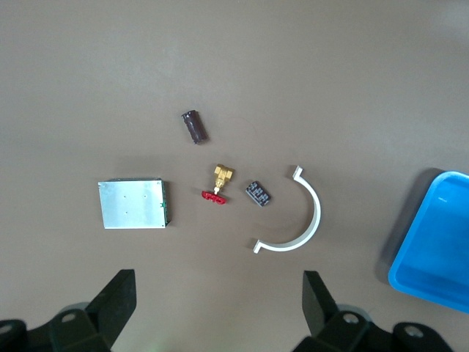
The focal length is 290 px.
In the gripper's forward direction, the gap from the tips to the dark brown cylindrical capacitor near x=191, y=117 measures 391 millimeters.
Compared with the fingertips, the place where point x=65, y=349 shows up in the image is lower.
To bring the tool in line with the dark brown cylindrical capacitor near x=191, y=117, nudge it left.
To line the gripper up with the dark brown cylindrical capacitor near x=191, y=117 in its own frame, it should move 76 millimeters to the left and 145 millimeters up.
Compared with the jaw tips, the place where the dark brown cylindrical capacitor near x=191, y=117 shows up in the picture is higher.
